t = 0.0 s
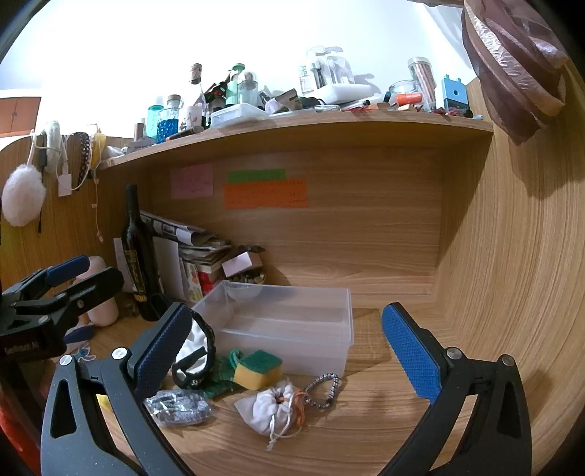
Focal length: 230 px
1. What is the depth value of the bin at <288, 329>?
389 mm
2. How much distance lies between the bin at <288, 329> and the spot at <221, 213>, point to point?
317 mm
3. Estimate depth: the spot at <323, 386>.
256 mm
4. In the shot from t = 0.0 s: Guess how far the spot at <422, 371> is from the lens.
64 mm
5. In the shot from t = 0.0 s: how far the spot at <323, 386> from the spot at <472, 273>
283 mm
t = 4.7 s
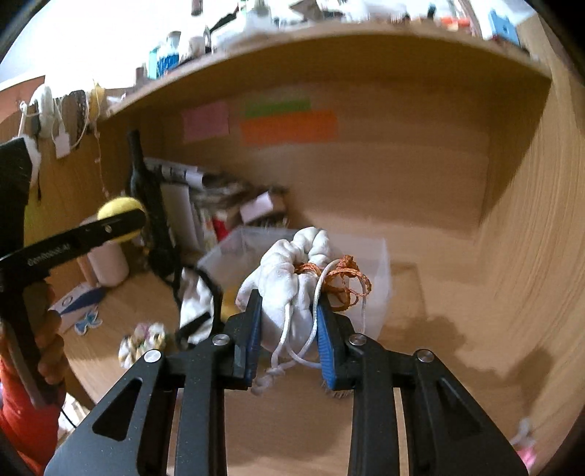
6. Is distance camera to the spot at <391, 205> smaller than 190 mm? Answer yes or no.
no
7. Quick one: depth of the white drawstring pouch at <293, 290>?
106 mm
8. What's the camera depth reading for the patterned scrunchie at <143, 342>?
231 mm
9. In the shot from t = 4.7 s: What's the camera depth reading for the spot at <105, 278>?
342 mm
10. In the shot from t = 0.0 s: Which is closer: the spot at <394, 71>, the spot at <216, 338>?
the spot at <216, 338>
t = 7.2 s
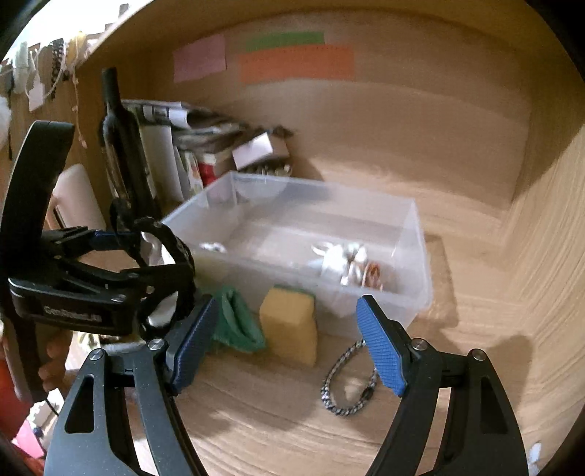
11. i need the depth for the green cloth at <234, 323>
151 mm
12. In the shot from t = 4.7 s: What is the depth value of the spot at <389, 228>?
414 mm
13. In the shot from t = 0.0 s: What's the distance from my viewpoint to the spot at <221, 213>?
533 mm
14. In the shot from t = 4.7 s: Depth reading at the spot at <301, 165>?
422 mm
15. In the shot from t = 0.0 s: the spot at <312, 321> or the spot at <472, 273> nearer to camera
the spot at <472, 273>
